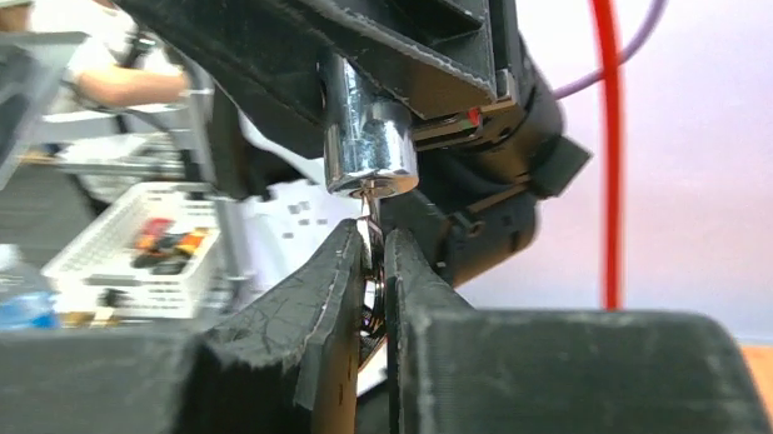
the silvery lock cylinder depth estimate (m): 0.130
